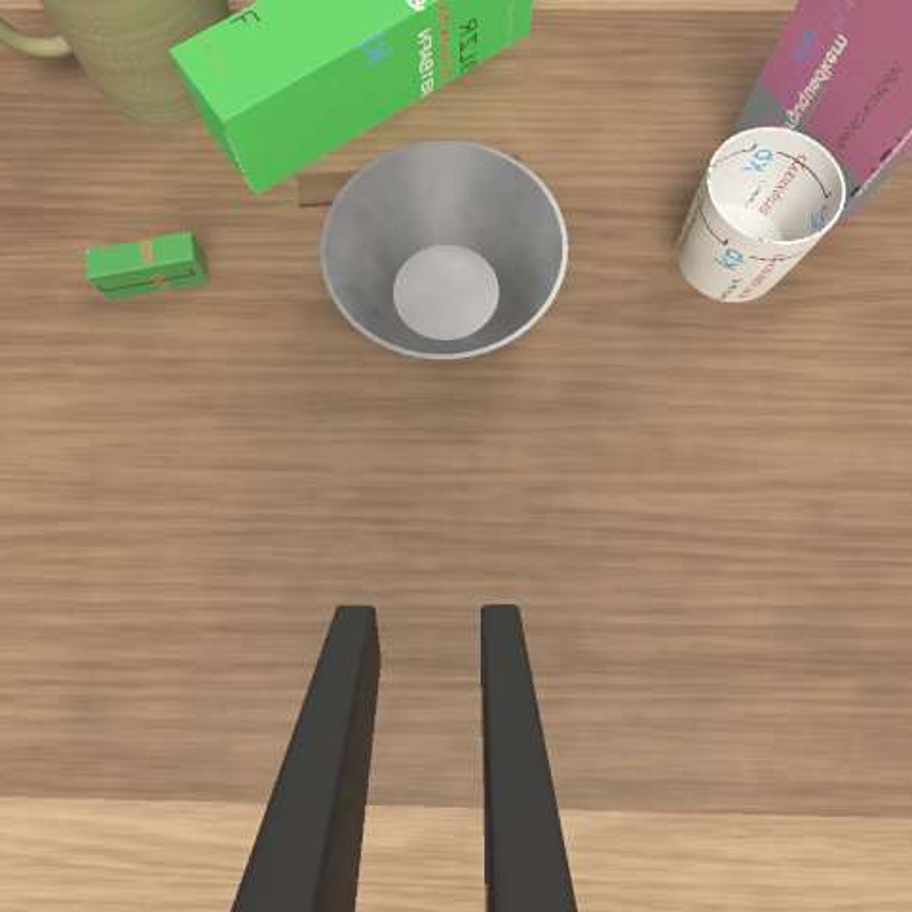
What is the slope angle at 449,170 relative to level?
~58 degrees
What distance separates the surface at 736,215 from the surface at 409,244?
~7 inches
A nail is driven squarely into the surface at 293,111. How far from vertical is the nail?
~90 degrees
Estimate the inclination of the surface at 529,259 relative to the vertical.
~32 degrees
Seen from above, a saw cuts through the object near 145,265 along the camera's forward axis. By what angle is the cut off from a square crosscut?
~11 degrees
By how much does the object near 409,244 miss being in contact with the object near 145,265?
~3 inches
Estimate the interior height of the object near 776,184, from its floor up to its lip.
~2 inches
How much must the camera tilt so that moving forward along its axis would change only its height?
~16 degrees
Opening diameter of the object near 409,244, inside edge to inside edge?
~4 inches
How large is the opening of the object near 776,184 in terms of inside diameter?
~2 inches
